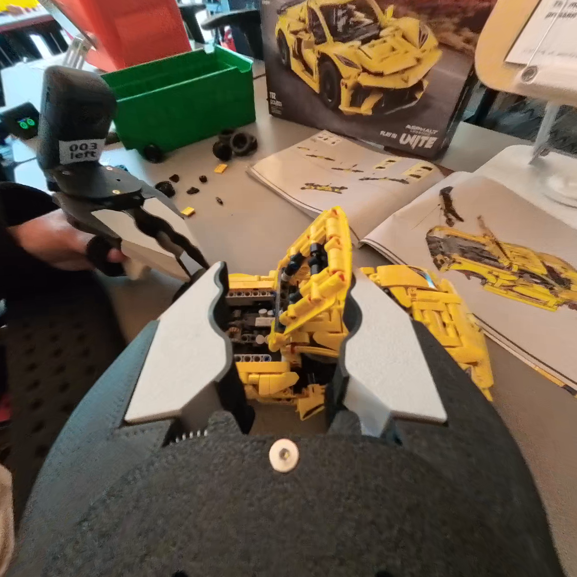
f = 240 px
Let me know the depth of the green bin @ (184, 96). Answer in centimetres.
45.4 centimetres

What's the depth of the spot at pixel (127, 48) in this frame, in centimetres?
75.5 centimetres

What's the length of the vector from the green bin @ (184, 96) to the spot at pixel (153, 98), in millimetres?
55 millimetres

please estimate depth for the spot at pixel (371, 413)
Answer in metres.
0.066 metres

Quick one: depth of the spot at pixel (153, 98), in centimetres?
43.2 centimetres

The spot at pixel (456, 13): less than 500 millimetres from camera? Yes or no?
yes

